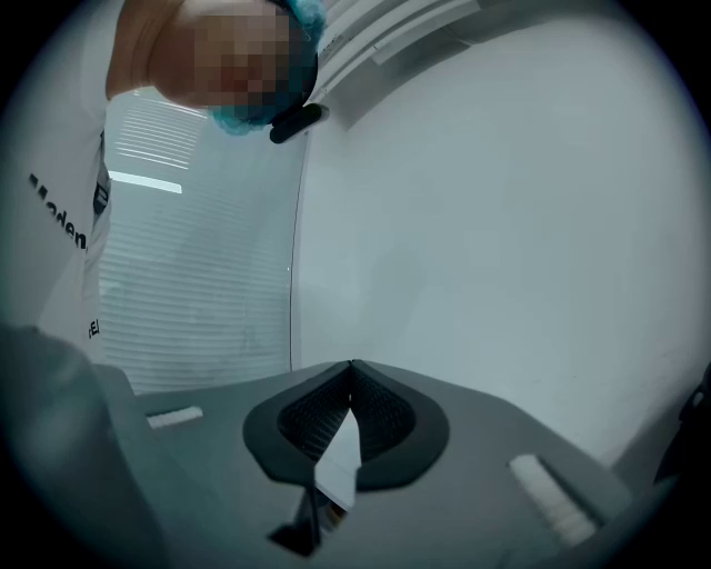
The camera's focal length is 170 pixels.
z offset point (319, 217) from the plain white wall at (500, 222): 0.375 metres
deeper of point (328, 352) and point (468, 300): point (328, 352)
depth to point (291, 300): 0.619 metres
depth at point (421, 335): 0.530 metres
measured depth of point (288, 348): 0.591 metres
